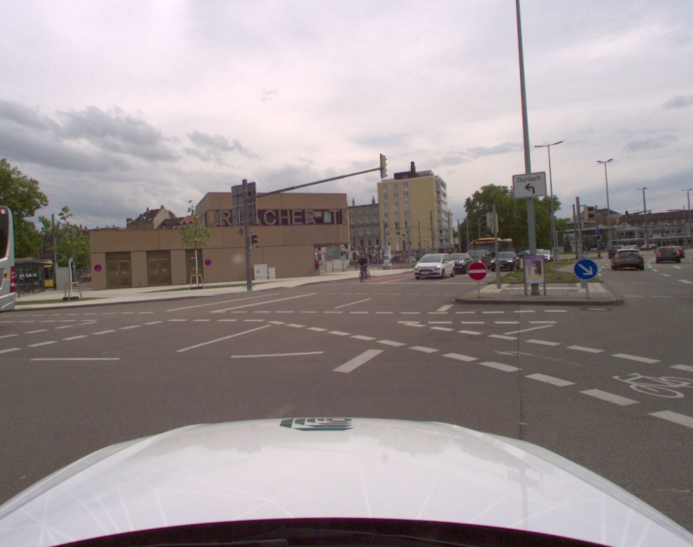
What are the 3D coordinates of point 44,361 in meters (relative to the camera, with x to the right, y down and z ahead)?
(-4.76, 1.36, 6.56)

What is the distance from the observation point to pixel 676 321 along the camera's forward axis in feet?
31.0

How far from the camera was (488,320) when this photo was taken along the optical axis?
1030 centimetres

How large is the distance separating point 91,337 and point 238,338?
3.19m

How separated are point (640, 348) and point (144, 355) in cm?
766

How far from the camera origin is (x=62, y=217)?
82.6 feet

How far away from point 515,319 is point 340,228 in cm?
3140

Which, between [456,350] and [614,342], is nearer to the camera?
[456,350]

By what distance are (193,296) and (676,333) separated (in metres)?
17.7

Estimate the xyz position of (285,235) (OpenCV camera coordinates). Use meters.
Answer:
(-5.65, -3.39, 38.55)

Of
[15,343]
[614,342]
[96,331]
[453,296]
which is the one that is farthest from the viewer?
[453,296]

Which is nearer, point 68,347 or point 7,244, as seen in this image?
point 68,347

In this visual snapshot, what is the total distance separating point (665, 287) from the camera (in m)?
17.4

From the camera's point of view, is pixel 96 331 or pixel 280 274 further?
pixel 280 274

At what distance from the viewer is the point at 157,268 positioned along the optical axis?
112ft

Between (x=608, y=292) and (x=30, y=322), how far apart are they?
57.0 ft

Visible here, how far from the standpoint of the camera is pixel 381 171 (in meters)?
20.9

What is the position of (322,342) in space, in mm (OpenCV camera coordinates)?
(-485, 1211, 7914)

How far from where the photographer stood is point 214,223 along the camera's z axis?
1409 inches

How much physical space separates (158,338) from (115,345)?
36.1 inches

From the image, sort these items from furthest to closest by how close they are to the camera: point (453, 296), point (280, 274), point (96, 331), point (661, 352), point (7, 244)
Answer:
point (280, 274), point (453, 296), point (7, 244), point (96, 331), point (661, 352)

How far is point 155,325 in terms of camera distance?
10309 millimetres

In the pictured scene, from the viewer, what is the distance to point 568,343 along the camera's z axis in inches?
292
